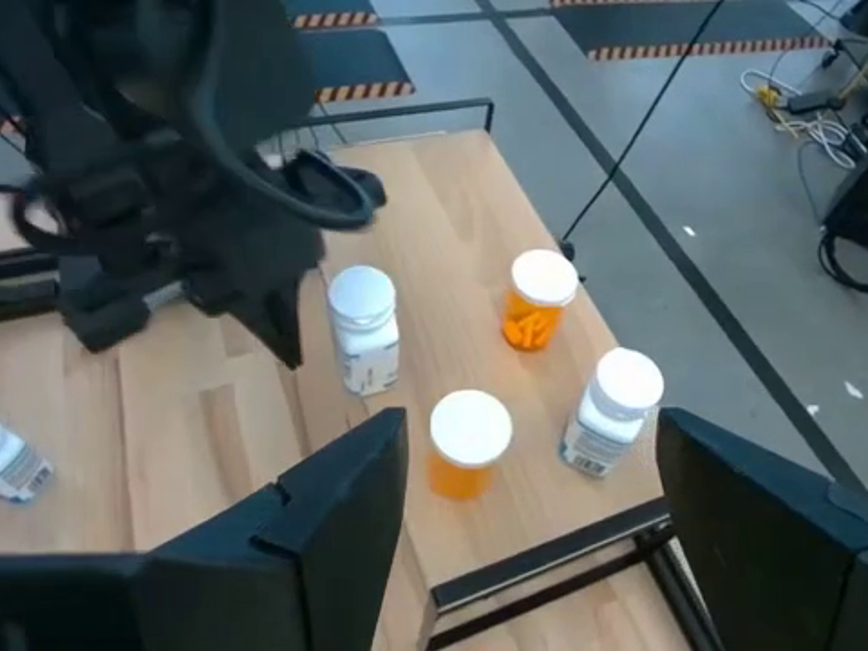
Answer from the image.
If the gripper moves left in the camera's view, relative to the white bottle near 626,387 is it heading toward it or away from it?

away from it

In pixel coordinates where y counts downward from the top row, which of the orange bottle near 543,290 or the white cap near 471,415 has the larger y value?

the white cap

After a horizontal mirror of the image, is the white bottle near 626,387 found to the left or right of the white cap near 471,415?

left

